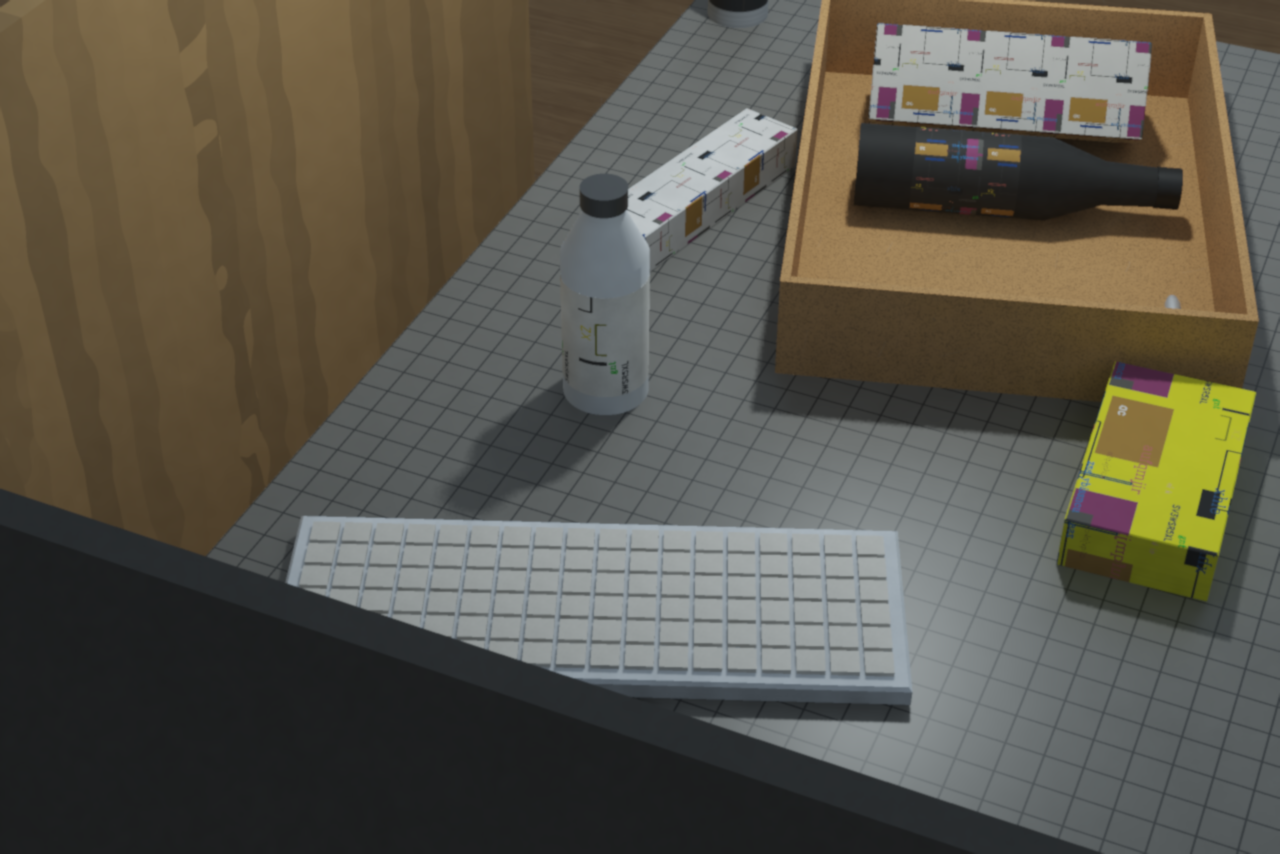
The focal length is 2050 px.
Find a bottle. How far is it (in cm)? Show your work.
Position in the image: (999, 175)
Endpoints: (857, 164), (1181, 189)
Size in pixels = √((1181 − 857)² + (189 − 164)²) = 325 px
Actual size ≈ 23.1 cm
Depth = focal length × actual size / size in pixels = 2050 × 23.1 / 325 = 145.7 cm
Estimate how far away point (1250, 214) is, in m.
1.51
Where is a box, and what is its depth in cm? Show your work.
Position in the image: (1157, 481)
Endpoints: (1083, 460), (1231, 497)
Size in pixels = √((1231 − 1083)² + (497 − 460)²) = 153 px
Actual size ≈ 8.9 cm
Depth = focal length × actual size / size in pixels = 2050 × 8.9 / 153 = 119.2 cm
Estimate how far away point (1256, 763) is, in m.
1.10
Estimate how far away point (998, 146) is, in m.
1.46
